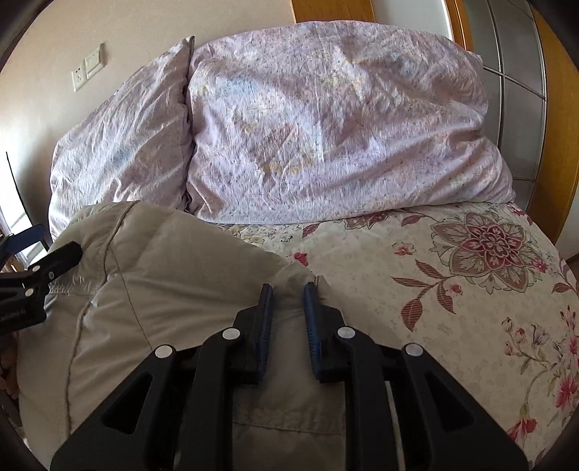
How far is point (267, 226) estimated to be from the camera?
0.305 m

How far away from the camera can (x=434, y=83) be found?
0.229 m

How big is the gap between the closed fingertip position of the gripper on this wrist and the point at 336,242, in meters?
0.139

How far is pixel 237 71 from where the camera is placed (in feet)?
0.860

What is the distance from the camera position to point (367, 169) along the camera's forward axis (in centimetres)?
26.2

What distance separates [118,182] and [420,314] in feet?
1.567

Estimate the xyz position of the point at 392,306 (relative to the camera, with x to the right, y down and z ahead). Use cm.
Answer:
(9.1, 6.2, 17.4)

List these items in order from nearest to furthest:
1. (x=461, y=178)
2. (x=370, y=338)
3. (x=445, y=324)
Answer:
1. (x=370, y=338)
2. (x=445, y=324)
3. (x=461, y=178)

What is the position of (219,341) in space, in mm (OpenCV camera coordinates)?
(-25, 38, 70)

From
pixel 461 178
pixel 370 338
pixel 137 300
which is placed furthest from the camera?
pixel 461 178

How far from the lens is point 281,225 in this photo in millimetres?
299

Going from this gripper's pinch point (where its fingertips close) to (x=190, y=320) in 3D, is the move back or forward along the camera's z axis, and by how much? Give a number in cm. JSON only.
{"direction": "back", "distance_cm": 3.4}

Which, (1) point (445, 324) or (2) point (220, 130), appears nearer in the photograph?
(1) point (445, 324)

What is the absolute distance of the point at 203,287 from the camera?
0.107 m

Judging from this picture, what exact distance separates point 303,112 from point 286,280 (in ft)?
0.722

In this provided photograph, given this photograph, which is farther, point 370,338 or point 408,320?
point 408,320

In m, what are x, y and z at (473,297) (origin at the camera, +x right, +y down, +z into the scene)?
(0.179, 0.060, 0.155)

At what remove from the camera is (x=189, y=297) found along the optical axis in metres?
0.102

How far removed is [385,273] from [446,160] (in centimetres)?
18.7

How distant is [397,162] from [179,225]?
0.850ft

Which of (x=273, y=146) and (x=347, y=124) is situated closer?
(x=347, y=124)

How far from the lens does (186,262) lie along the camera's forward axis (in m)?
0.108

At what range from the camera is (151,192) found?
31.3 cm

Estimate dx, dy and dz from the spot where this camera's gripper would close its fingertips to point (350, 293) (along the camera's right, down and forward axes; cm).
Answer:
(5.6, 1.6, 6.6)

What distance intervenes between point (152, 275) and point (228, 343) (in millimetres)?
60

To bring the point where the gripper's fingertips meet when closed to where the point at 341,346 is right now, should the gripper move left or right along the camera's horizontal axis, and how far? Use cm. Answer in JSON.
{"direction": "right", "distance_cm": 1.8}

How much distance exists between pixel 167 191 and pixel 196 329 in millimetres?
300
